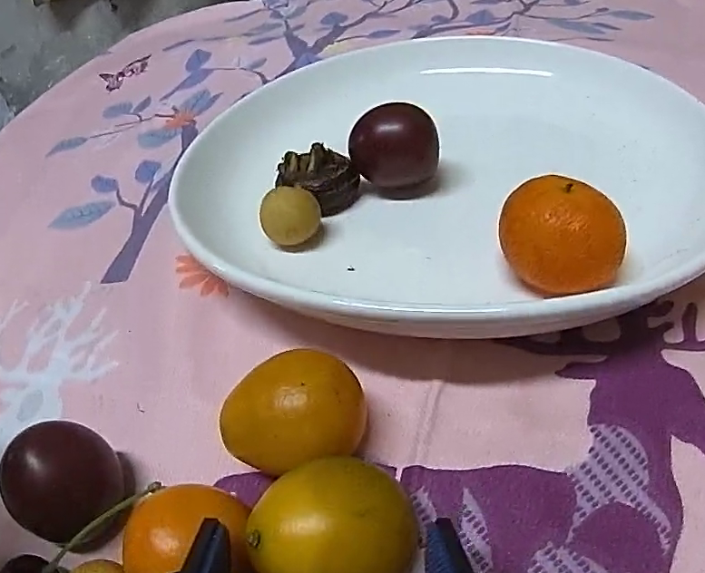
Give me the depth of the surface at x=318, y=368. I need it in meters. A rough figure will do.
0.15 m
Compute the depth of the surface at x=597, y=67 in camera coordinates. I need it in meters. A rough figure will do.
0.28 m
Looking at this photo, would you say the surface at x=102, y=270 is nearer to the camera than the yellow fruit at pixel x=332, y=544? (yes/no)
no
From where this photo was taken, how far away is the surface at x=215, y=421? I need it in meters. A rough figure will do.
0.18 m
